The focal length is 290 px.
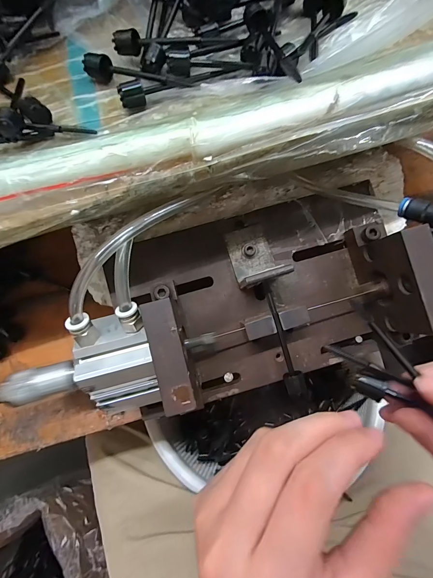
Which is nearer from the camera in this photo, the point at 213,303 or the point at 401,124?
the point at 401,124

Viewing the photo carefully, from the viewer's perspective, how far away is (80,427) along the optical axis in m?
0.26

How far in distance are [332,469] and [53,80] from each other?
295mm

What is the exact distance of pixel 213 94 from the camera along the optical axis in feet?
0.66

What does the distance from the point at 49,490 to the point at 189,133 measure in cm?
58.6

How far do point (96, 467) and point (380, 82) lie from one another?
0.51 metres

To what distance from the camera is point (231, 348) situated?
0.823 feet

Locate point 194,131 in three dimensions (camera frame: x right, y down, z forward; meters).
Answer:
(-0.012, -0.089, 0.167)

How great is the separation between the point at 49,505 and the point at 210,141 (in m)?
0.58

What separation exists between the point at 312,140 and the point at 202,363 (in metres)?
0.18

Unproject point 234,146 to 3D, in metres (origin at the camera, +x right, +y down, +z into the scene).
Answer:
(0.011, -0.084, 0.175)

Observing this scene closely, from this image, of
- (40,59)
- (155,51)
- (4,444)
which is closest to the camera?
(155,51)

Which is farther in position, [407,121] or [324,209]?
[324,209]

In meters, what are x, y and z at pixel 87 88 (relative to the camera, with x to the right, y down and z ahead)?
(-0.092, -0.143, 0.210)

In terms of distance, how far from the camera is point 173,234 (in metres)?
0.27

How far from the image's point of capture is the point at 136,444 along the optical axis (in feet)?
1.37

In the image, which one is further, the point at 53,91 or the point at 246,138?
the point at 53,91

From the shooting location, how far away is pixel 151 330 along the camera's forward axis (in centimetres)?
18.2

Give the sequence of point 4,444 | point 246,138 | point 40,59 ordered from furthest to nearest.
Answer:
point 4,444 > point 40,59 > point 246,138

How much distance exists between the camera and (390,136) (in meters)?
0.19

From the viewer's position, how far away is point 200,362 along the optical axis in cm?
25.0

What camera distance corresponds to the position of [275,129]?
0.17 m

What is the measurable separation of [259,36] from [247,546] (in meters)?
0.28
